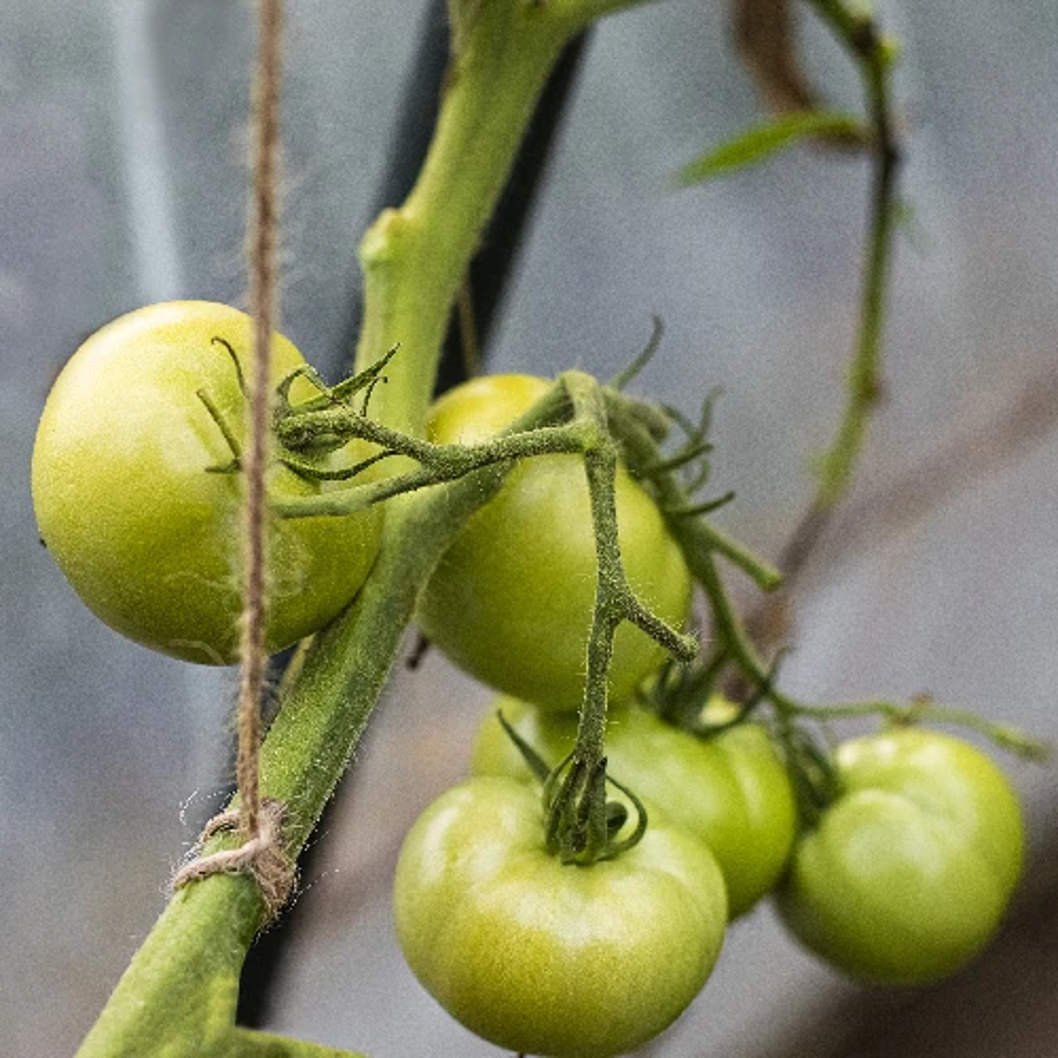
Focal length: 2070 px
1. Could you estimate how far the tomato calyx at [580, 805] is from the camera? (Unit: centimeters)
About 39.8 cm.
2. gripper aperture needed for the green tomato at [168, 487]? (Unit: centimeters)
Just about 6.4 cm.
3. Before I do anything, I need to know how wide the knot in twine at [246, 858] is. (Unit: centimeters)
About 2.1 cm across.
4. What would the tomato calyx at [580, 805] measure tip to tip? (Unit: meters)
It comes to about 0.037 m.
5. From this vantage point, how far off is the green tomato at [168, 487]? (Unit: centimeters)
Around 36.2 cm.
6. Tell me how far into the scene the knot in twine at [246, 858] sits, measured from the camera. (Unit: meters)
It's about 0.357 m away.
